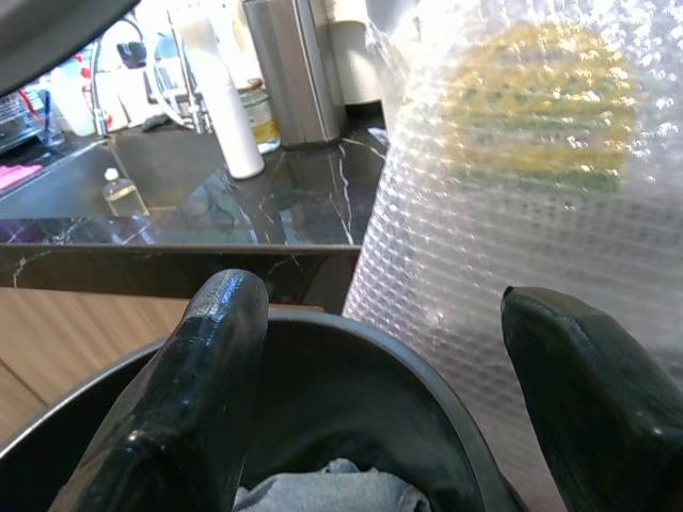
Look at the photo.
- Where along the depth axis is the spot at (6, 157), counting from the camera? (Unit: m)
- 1.036 m.
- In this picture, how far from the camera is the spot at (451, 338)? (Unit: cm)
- 24.4 cm.
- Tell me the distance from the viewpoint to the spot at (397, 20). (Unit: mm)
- 189 mm.
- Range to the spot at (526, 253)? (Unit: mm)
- 202 mm.
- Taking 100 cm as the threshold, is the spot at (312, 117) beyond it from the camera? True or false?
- False.
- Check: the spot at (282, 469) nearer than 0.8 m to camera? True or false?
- True.
